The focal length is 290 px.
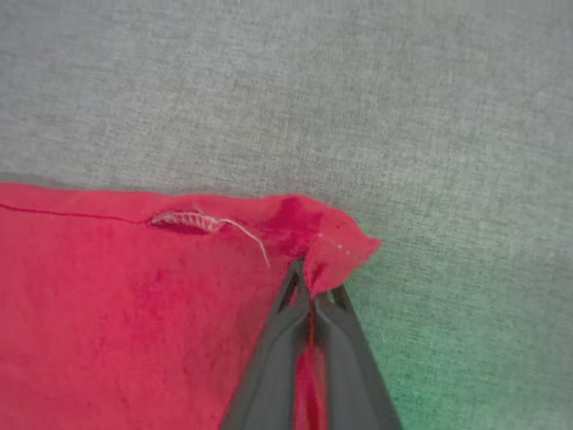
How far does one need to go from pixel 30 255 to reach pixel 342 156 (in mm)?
117

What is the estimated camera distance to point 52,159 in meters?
0.12

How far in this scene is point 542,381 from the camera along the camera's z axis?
9.0cm

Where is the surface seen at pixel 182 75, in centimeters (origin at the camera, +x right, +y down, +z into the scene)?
(-4.2, -5.6, 11.9)

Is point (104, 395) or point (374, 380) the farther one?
point (104, 395)

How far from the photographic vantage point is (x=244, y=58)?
0.388 ft

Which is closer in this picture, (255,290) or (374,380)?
(374,380)

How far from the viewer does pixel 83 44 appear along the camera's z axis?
127 mm

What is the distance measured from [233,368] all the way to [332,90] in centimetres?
10.5

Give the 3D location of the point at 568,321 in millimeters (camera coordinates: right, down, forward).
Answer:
(96, 37, 92)

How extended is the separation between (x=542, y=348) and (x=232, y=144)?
0.13 m

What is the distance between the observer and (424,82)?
0.11m

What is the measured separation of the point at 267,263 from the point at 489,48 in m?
0.12

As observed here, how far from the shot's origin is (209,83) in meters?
0.12

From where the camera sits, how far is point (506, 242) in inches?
3.84

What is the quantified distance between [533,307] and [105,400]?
0.480ft

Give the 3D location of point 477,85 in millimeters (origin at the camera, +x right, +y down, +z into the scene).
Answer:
(74, -50, 108)

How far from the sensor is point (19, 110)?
0.12 m

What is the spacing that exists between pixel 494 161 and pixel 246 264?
96 mm

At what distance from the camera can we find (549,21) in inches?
4.35

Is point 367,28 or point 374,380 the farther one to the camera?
point 367,28
